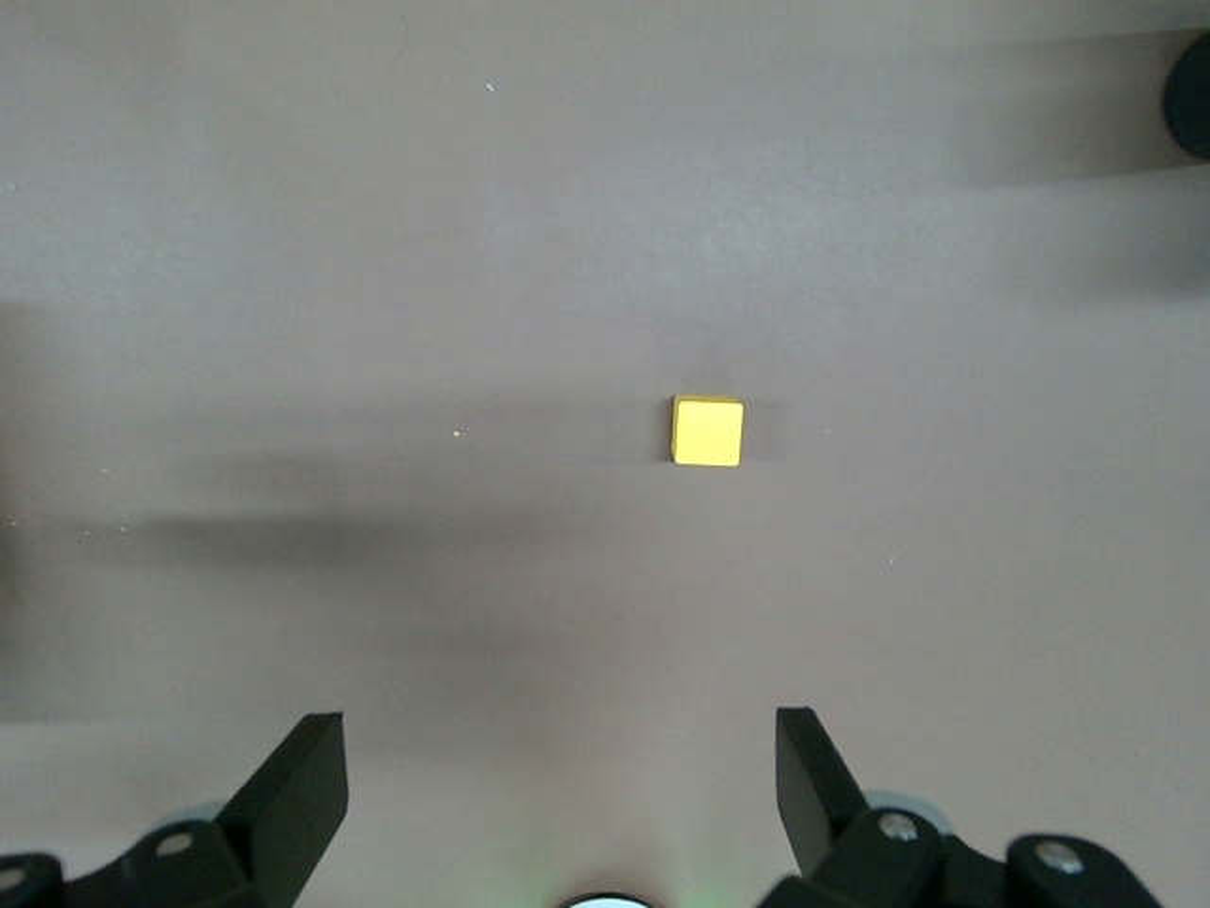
Input: Not the length, the width: how wide is the small bright yellow cube (m)?
Output: 0.052
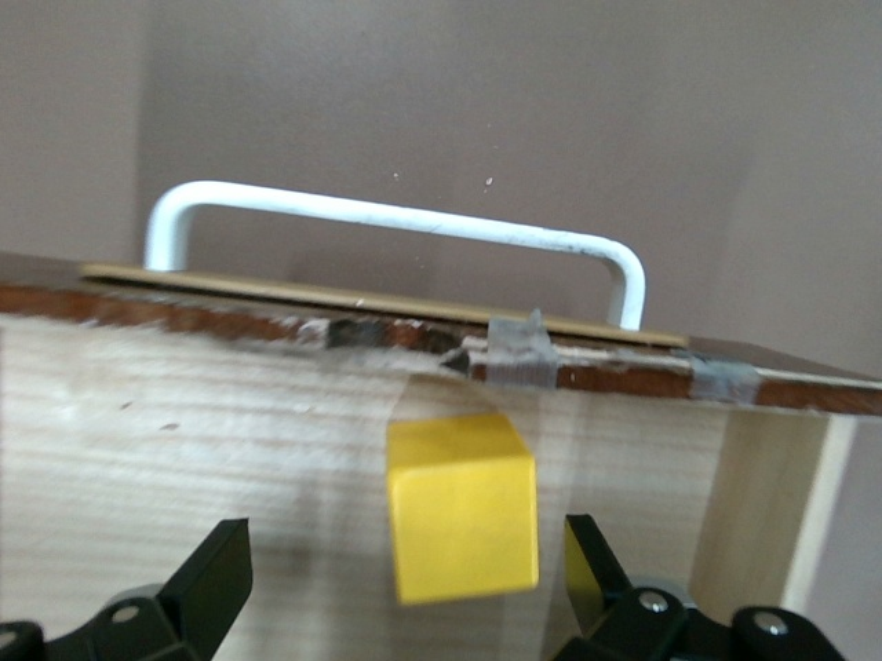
Input: Not the length, the width: how wide is the yellow block (m)?
Output: 0.045
